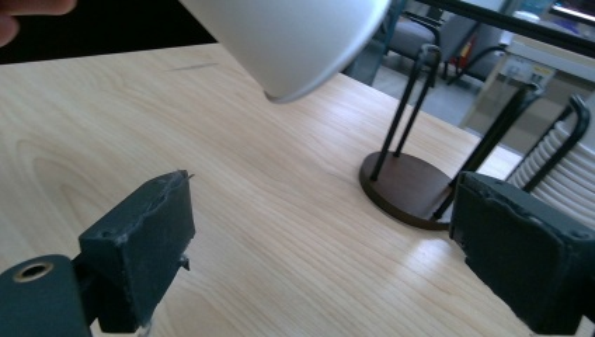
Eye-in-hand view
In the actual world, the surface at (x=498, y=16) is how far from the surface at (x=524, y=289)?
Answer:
Around 112 centimetres.
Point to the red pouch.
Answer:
I can't spot any red pouch.
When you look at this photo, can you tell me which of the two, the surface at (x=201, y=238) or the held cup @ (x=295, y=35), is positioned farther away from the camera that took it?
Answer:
The more distant is the surface at (x=201, y=238).
